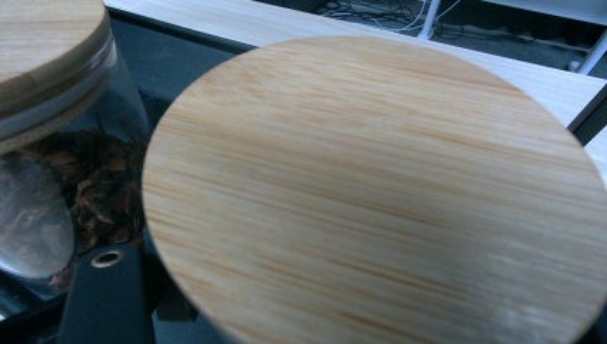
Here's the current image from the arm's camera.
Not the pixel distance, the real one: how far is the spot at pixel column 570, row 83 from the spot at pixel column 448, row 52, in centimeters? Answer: About 10.3 centimetres.
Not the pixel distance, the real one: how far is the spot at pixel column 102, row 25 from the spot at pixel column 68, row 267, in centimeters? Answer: About 8.0 centimetres.
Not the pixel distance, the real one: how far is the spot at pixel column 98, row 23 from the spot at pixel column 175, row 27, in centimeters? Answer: About 20.8 centimetres.
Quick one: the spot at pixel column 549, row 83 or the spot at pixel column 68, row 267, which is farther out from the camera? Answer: The spot at pixel column 549, row 83.
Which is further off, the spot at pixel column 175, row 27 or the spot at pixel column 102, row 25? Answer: The spot at pixel column 175, row 27.
